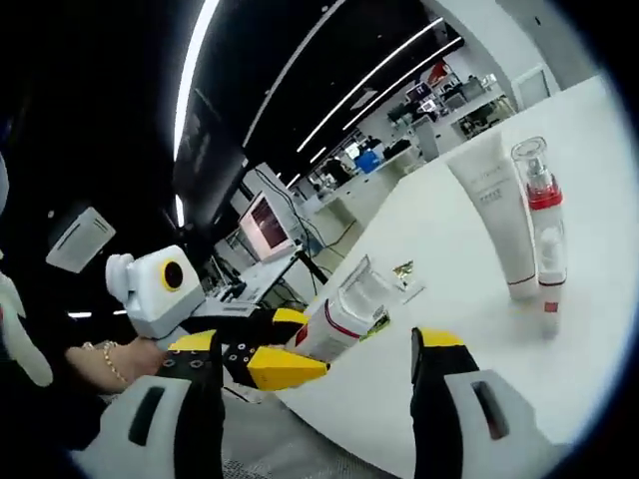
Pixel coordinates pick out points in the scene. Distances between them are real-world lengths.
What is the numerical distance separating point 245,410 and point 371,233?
0.681 metres

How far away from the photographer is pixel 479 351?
0.156 m

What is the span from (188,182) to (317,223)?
3131mm

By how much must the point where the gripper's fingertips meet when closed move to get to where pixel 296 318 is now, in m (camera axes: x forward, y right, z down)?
(0.036, -0.028, 0.009)

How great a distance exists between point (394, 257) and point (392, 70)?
5.664 meters

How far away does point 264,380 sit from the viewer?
0.361 ft

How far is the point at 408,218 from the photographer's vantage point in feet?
2.019

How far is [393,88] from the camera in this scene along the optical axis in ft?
14.190

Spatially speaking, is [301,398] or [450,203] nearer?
[301,398]

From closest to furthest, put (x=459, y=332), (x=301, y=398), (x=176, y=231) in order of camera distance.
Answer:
(x=459, y=332), (x=301, y=398), (x=176, y=231)

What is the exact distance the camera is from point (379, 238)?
663mm

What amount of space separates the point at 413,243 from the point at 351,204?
8.801 feet

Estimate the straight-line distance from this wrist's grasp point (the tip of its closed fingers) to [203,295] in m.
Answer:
0.140

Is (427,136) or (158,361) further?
(427,136)

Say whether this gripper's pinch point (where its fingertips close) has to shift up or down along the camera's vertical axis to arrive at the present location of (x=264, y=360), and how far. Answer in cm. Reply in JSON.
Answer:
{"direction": "down", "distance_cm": 2.1}

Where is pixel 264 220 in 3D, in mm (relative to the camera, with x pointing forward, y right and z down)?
(780, -199, -77)

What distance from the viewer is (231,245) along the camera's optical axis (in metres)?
4.965

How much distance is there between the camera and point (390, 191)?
2598 mm

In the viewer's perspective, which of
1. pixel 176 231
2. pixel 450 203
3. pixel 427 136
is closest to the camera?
pixel 450 203

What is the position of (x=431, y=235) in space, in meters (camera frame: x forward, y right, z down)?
(0.440, 0.268, -0.012)

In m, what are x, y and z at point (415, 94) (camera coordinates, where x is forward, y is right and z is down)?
(3.677, 2.327, -3.433)

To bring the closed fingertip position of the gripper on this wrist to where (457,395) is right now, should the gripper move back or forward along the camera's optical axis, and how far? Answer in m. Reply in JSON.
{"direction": "back", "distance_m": 0.082}

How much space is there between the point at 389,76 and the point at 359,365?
239.28 inches

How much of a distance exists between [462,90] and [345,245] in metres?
3.579

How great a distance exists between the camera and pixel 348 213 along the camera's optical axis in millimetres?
3919

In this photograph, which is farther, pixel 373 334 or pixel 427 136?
pixel 427 136

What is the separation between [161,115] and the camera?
1549 mm
